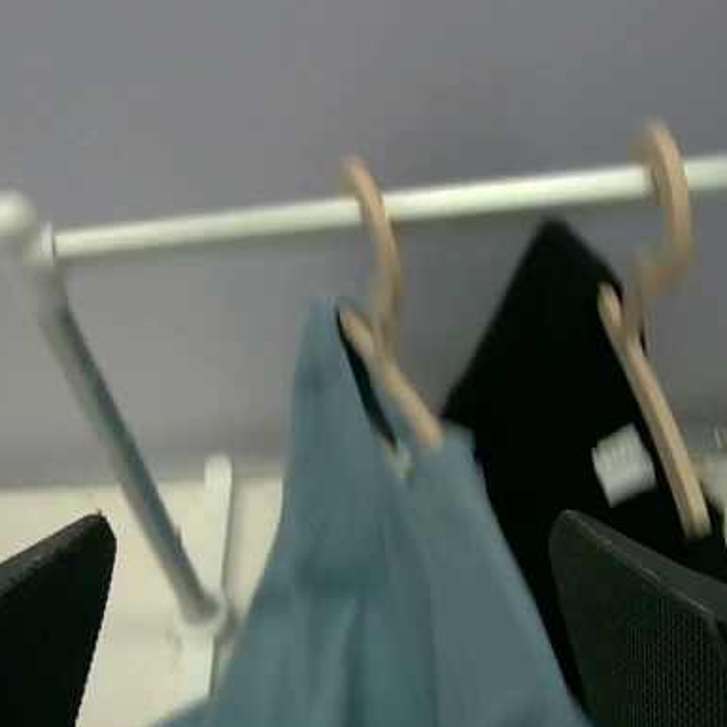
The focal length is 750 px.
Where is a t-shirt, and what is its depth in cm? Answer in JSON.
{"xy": [389, 724], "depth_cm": 56.5}
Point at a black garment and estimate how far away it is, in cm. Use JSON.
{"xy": [541, 393], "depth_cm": 59.3}
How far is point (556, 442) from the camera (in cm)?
54.8
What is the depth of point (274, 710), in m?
0.58
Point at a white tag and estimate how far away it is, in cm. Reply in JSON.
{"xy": [624, 469], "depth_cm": 42.9}
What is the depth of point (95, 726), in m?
0.64
